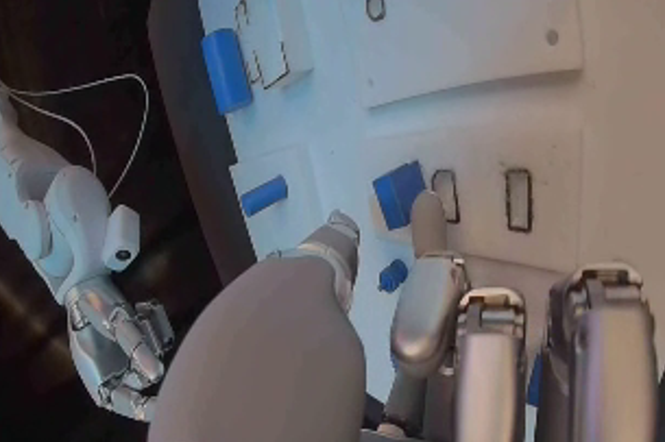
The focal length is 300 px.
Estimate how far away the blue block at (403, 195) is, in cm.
15.0
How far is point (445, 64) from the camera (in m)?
0.117
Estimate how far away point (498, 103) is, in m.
0.114
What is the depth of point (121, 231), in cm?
27.1
